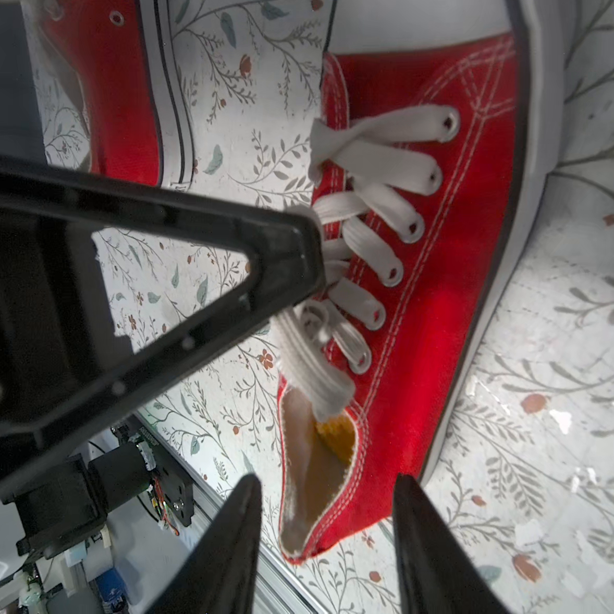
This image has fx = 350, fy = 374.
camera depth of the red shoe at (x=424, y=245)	122 millimetres
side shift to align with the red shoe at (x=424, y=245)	32 millimetres right
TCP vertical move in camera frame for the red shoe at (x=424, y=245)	up
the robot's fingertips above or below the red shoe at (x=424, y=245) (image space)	below
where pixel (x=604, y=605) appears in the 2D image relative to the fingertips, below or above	below
